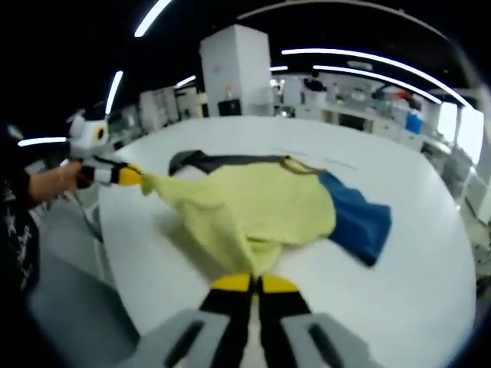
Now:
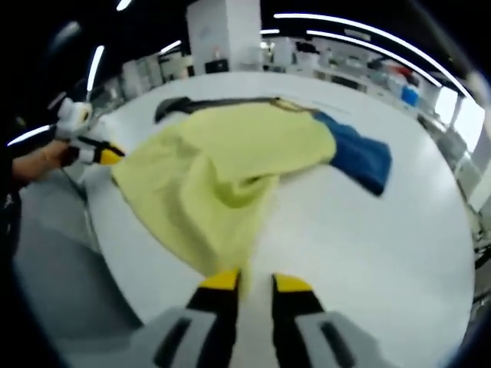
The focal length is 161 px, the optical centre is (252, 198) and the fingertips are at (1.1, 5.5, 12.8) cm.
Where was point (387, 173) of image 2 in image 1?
[383, 240]
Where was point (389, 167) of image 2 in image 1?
[387, 232]
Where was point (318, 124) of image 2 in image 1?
[323, 190]
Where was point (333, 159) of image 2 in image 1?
[332, 233]
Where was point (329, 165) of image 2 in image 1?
[328, 239]
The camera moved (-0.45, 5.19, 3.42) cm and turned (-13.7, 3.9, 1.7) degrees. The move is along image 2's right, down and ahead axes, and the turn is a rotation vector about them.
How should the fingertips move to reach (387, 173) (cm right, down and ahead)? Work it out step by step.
Same point in image 1: (383, 240)
Lens distortion: too large to triangulate
Depth by eye ≈ 17.2 cm
Right of the camera ≈ 19.6 cm
Down from the camera ≈ -3.7 cm
Offset = (right, down, depth) − fingertips = (19.6, -3.7, 17.2) − (1.1, 5.5, 12.8) = (18.5, -9.2, 4.4) cm
Between the fingers? no
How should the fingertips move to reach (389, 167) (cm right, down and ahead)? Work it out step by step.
Same point in image 1: (387, 232)
Lens distortion: too large to triangulate
Depth by eye ≈ 17.9 cm
Right of the camera ≈ 21.2 cm
Down from the camera ≈ -4.8 cm
Offset = (right, down, depth) − fingertips = (21.2, -4.8, 17.9) − (1.1, 5.5, 12.8) = (20.1, -10.3, 5.1) cm
Between the fingers? no
